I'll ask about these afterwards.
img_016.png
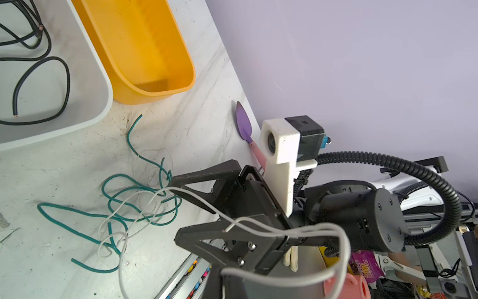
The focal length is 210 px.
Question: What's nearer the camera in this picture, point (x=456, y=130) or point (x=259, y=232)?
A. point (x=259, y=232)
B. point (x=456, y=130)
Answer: A. point (x=259, y=232)

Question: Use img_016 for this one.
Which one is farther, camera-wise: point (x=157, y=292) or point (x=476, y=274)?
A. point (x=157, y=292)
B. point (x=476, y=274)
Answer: B. point (x=476, y=274)

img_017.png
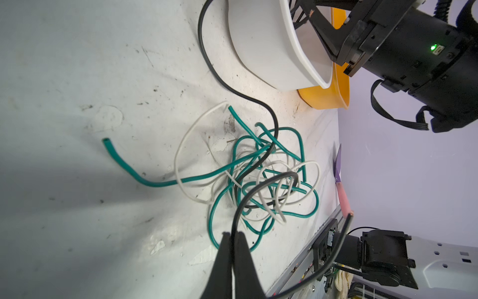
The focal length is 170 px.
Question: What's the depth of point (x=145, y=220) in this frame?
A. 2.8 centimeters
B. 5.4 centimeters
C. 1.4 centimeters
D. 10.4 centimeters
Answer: D. 10.4 centimeters

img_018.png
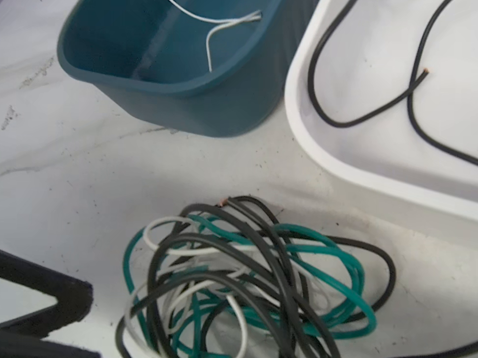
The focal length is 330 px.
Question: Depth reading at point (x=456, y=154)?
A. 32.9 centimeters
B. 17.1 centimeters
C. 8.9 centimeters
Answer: B. 17.1 centimeters

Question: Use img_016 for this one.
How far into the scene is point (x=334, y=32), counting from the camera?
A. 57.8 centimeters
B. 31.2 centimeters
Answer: A. 57.8 centimeters

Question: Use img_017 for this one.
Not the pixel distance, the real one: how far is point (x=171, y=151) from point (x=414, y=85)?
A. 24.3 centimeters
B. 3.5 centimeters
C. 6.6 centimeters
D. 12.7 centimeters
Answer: A. 24.3 centimeters

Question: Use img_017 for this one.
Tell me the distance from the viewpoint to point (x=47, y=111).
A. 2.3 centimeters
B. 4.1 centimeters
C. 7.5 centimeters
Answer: C. 7.5 centimeters

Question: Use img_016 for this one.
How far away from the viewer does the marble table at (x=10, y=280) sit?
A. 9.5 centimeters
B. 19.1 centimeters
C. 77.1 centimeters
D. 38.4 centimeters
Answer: B. 19.1 centimeters

